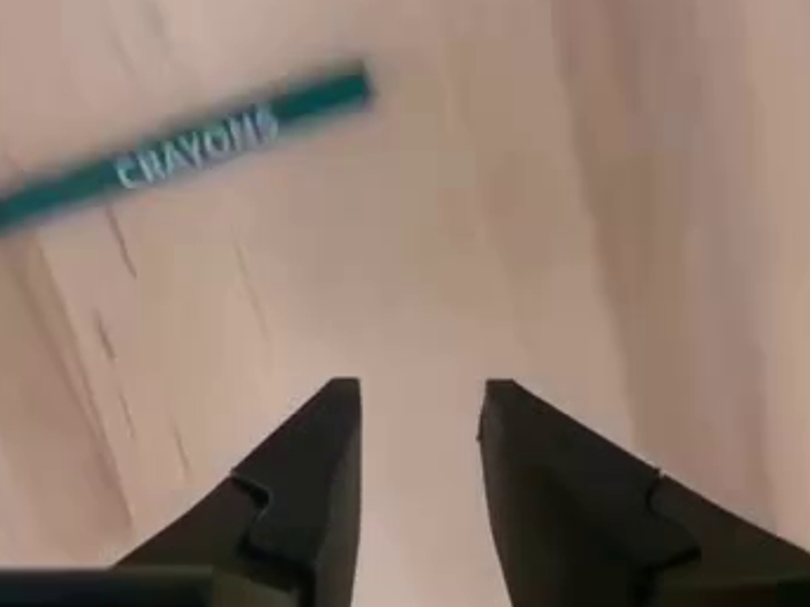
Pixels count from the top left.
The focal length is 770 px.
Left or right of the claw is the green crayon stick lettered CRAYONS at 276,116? left
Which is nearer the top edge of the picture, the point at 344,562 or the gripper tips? the gripper tips
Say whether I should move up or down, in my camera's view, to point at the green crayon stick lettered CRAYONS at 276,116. up
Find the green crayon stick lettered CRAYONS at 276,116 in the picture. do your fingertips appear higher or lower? lower
